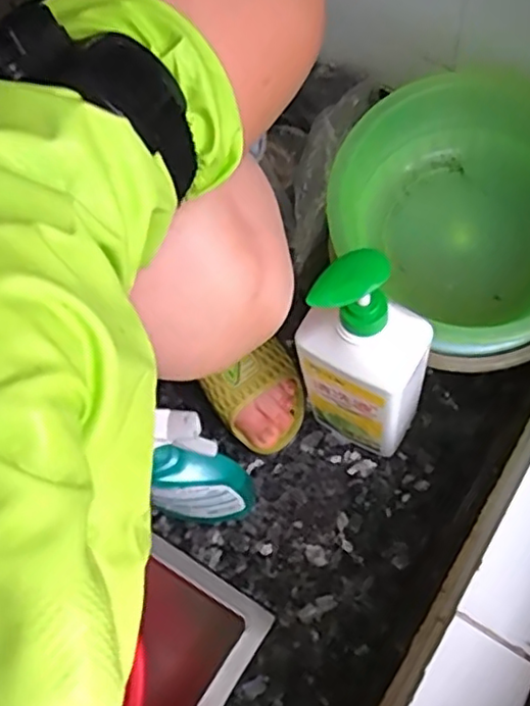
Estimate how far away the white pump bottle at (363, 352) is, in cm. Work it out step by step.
Endpoints: (371, 248), (372, 452)
True span ≈ 17.4 cm
Span in the image = sqrt((372 - 371)^2 + (452 - 248)^2) = 204 px
Focal length ≈ 660 px
Distance from the camera = focal length * true span / span in the image = 660 * 17.4 / 204 = 56.3 cm
